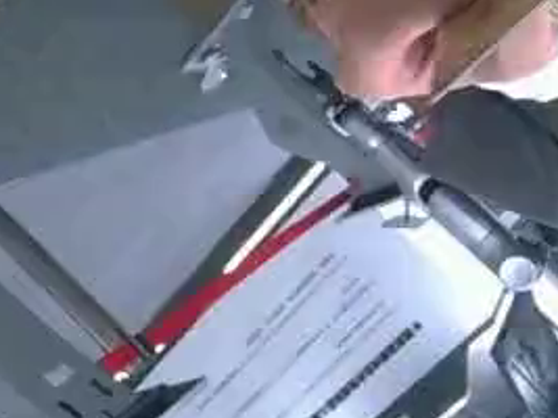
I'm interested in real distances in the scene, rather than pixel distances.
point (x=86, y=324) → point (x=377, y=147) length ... 2.7 ft
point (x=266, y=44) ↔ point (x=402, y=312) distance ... 13.9 ft
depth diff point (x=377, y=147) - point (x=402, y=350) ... -16.8 ft
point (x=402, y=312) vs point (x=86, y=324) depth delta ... 17.6 ft
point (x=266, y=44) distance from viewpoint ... 11.8 ft
